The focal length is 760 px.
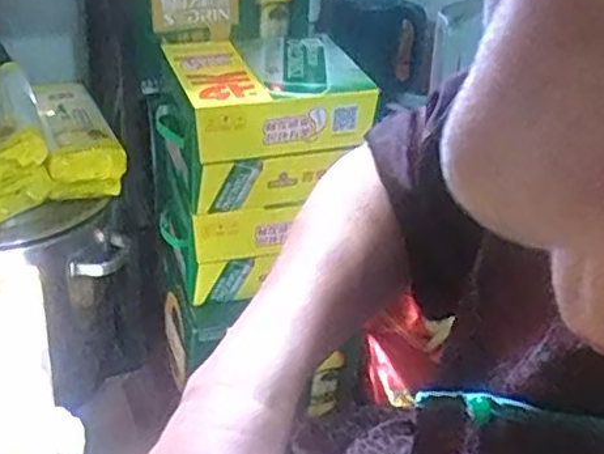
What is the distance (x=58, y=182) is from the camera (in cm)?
113.8

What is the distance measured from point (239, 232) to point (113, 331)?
37.5 cm

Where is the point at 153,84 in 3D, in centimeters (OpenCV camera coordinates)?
(-23.8, -22.8, 120.3)

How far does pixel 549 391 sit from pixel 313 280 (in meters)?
0.144

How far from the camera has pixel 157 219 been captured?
1.269 m

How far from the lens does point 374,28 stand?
4.941 feet

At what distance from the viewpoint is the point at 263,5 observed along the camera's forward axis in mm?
1219

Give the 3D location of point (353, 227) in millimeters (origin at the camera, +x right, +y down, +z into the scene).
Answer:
(28, 0, 409)

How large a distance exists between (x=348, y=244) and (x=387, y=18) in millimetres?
1205

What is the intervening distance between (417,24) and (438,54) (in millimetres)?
73

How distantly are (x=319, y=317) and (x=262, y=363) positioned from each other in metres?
0.040

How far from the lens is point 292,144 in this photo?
109.6 cm

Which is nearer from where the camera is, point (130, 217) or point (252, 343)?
point (252, 343)

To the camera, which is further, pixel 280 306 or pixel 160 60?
pixel 160 60

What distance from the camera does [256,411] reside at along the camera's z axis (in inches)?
12.22

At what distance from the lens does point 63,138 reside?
118.1cm

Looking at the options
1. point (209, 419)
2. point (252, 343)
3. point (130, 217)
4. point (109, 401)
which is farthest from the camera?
point (109, 401)

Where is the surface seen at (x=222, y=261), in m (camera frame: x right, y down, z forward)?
(-0.122, 0.052, 1.162)

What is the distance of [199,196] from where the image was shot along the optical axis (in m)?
1.081

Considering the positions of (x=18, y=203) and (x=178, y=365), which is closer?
(x=18, y=203)

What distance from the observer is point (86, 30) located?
4.590ft

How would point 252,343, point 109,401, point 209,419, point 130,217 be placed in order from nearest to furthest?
point 209,419 → point 252,343 → point 130,217 → point 109,401

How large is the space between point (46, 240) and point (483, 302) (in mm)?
904
